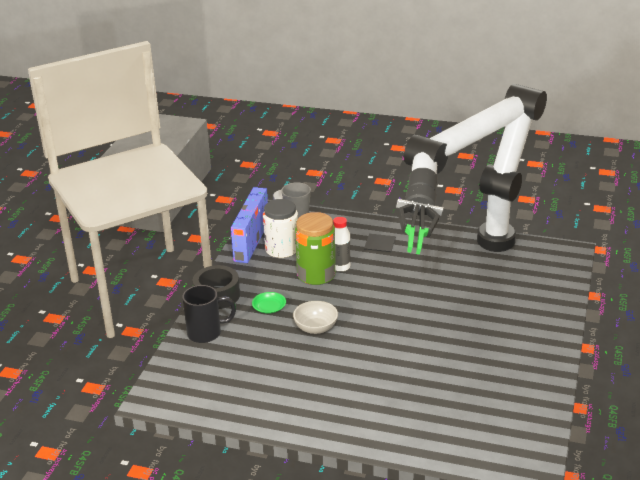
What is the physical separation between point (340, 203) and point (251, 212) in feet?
6.069

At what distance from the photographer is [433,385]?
2.119 meters

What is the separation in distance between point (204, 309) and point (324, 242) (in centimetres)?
32.1

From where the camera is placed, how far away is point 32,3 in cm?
516.8

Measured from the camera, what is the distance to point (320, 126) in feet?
16.068

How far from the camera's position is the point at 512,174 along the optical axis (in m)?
2.413

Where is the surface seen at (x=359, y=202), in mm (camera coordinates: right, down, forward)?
(162, -153, 4330)

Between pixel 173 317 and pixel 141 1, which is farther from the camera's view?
pixel 141 1

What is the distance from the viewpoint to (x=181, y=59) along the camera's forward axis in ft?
16.778

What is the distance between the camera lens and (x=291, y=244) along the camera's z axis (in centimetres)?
248.9

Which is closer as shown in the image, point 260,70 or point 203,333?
point 203,333

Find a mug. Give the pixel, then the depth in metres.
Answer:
(204,313), 2.207 metres

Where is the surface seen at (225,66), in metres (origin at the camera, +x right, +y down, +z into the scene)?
(-0.453, -0.831, 5.069)

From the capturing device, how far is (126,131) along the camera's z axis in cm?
373.0

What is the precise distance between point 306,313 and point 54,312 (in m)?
1.722

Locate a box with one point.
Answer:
(249, 225)

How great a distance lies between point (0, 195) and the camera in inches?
175.08

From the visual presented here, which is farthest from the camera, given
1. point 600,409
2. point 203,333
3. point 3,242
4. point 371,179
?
point 371,179

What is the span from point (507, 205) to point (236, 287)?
2.157ft
